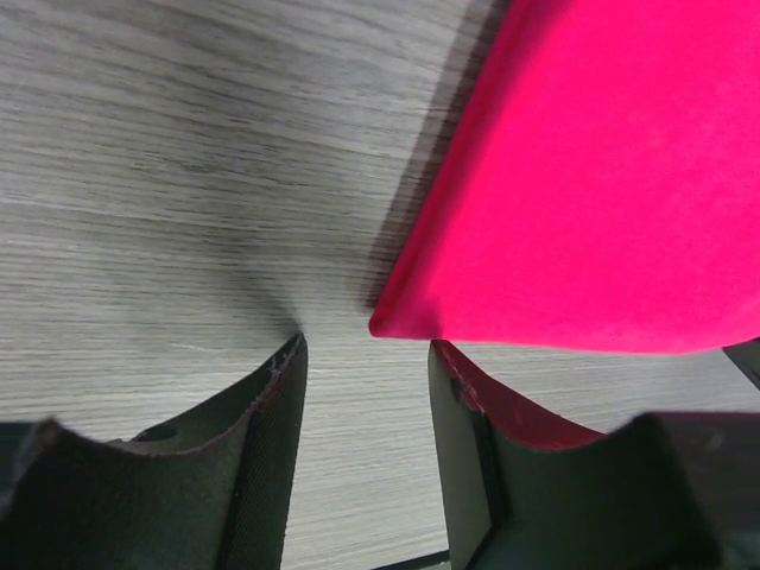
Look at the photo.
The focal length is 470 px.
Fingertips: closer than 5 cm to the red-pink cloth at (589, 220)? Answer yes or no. No.
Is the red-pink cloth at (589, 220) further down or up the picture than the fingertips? Up.
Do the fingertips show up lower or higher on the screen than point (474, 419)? Higher.
